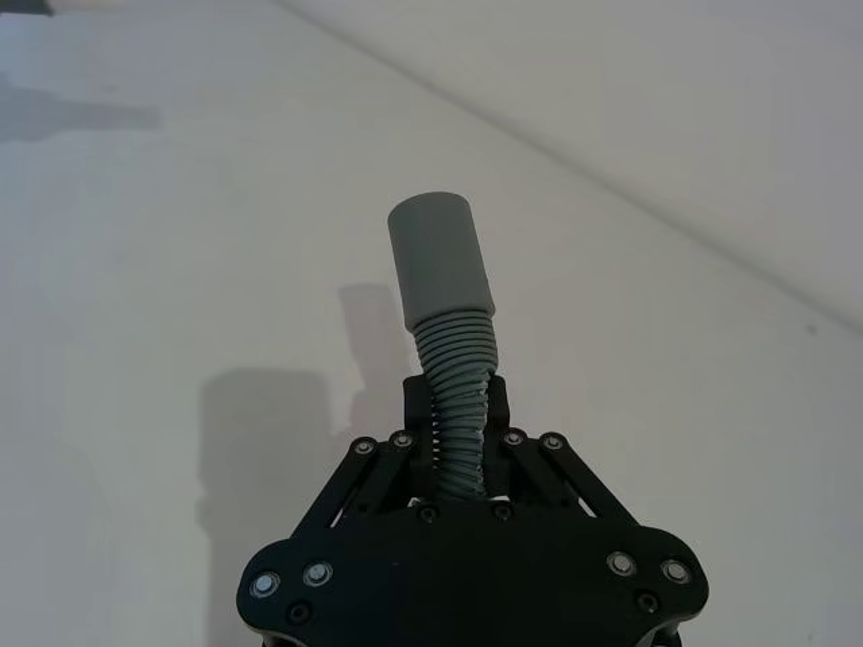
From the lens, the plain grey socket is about 6.8 in away.
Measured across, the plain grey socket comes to 1.1 in.
